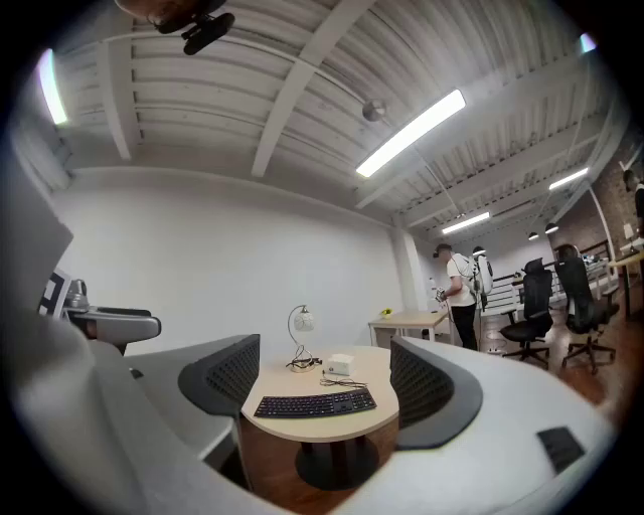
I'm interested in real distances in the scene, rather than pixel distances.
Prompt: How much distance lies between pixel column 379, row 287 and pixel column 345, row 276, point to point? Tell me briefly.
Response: I'd say 0.81 m.

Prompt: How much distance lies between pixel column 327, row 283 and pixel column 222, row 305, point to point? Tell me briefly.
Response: I'd say 1.26 m.

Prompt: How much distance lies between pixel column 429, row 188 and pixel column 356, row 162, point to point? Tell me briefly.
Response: I'd say 1.79 m.

